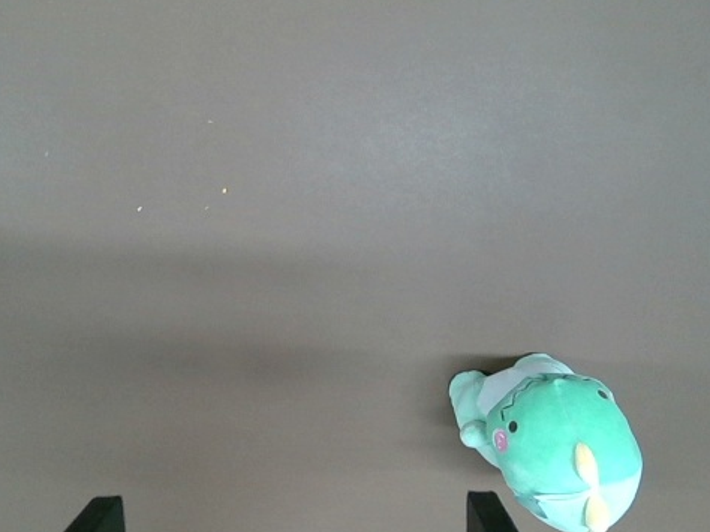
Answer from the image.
**Can you tell me the distance from the gripper's fingers to the plush toy at (548, 424)?
(a) 15 cm (b) 28 cm (c) 53 cm (d) 8 cm**
b

